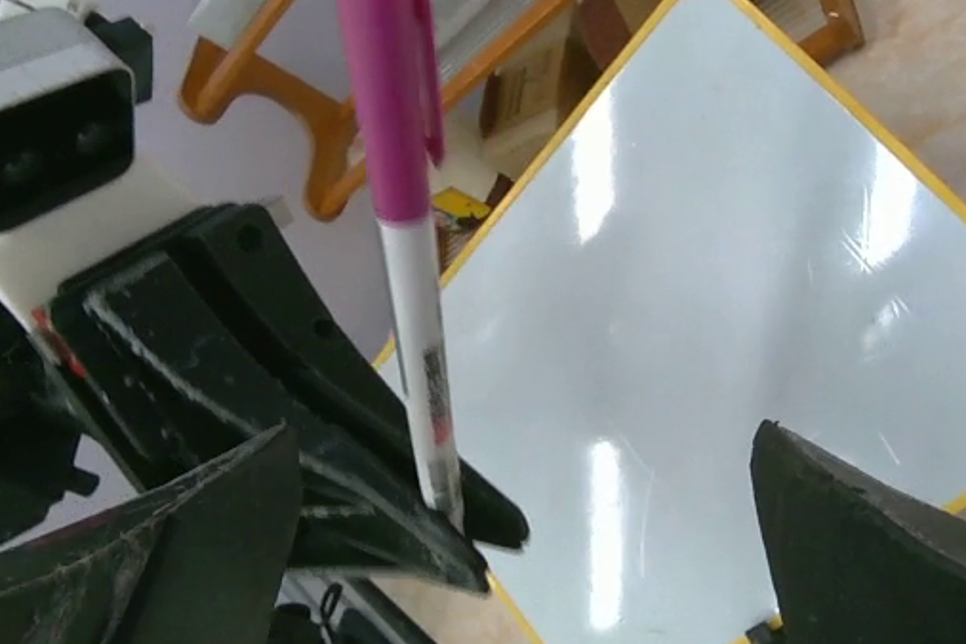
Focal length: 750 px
How far left or right should I steer the arm to line up with the marker (cm)?
=> left: 1.9
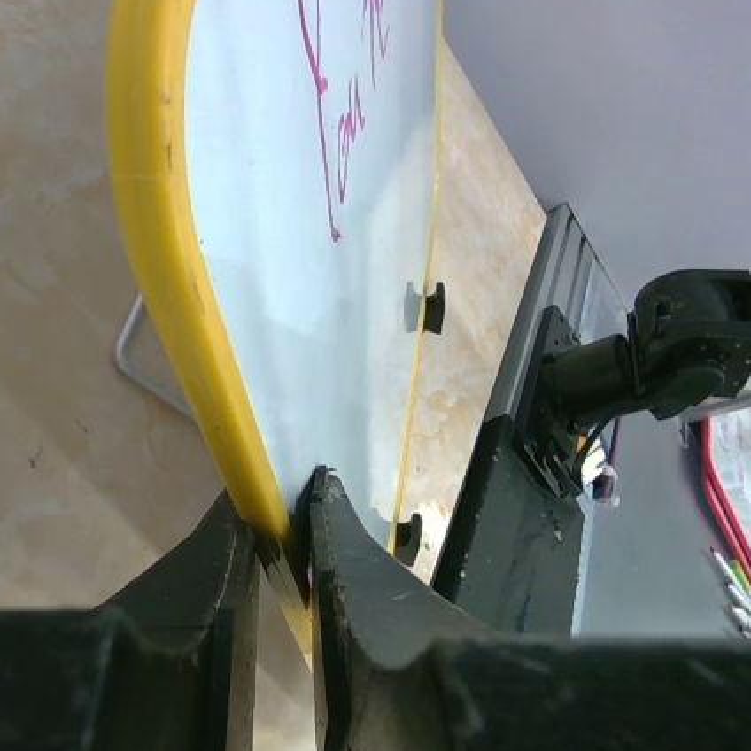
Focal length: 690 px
How far left or right should I steer the arm to line up with the whiteboard at (x=310, y=107) (cm)?
=> right: 0.4
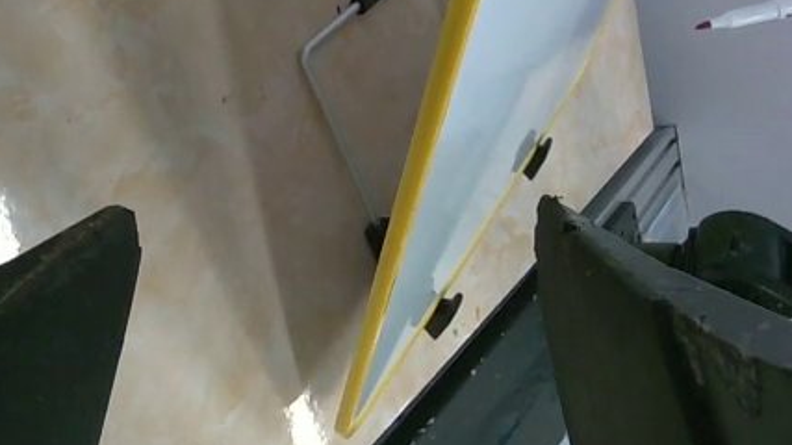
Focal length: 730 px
How far left or right should I steer the arm to line up with the marker (cm)?
=> right: 21.0
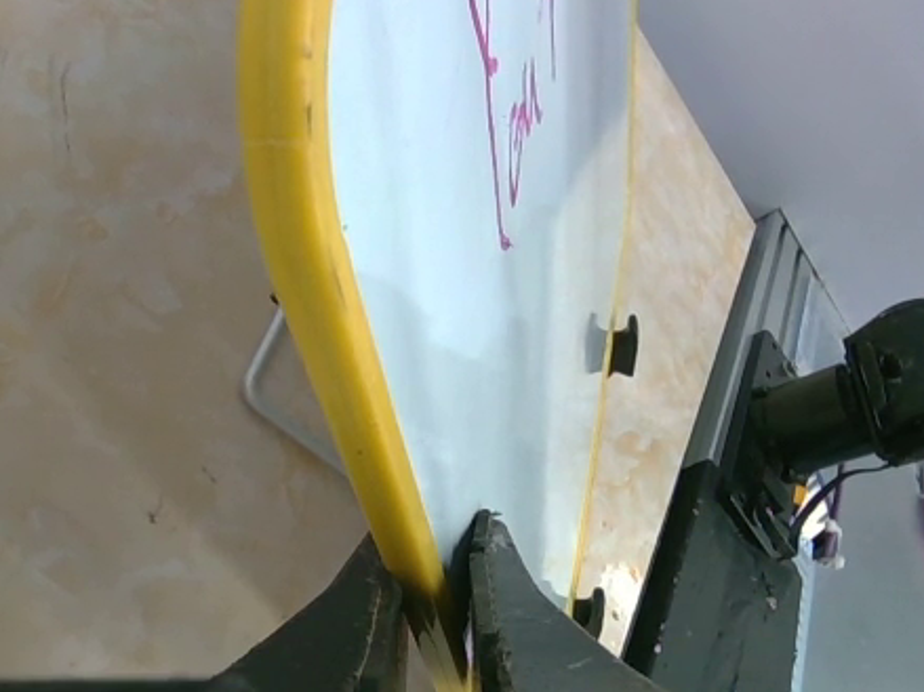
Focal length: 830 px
How far left or right should I steer the arm to line up with the whiteboard at (x=478, y=68) (cm)?
=> right: 0.6
